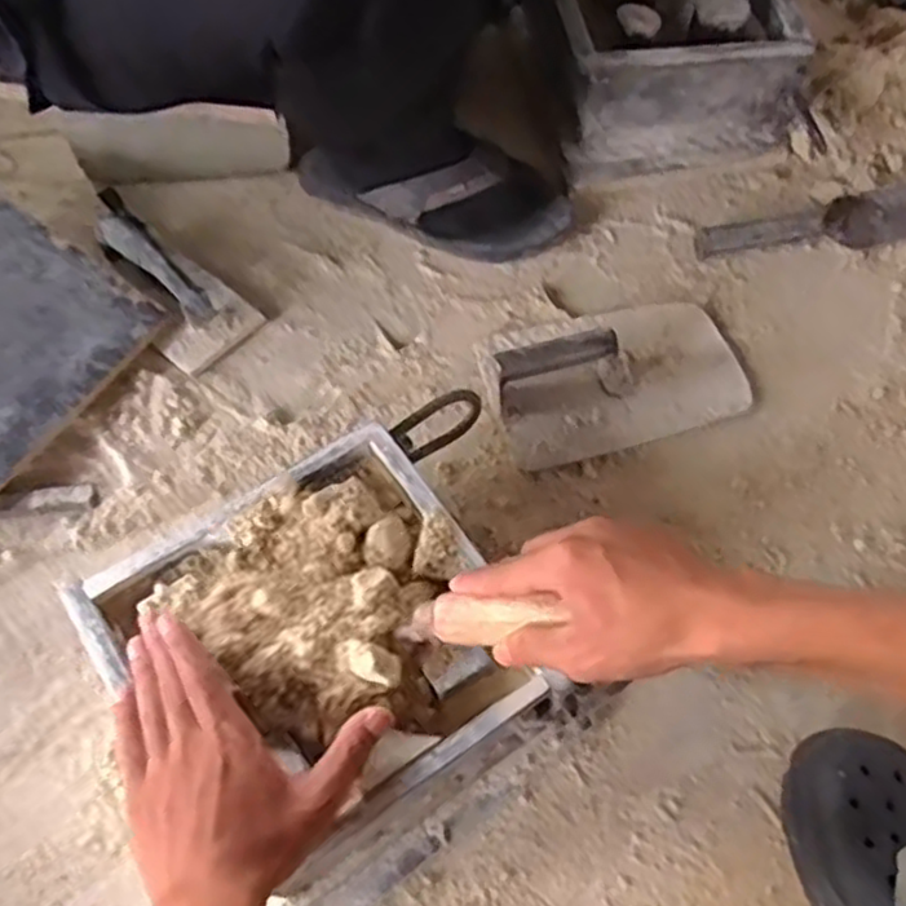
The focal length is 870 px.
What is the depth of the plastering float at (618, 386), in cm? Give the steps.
Opposite edges: (496, 410), (734, 349)
Physical size: about 21.4 cm
Size in the image = sqrt((734 - 496)^2 + (410 - 349)^2) = 246 px
Distance = focal length * physical size / size in the image = 870 * 21.4 / 246 = 75.7 cm
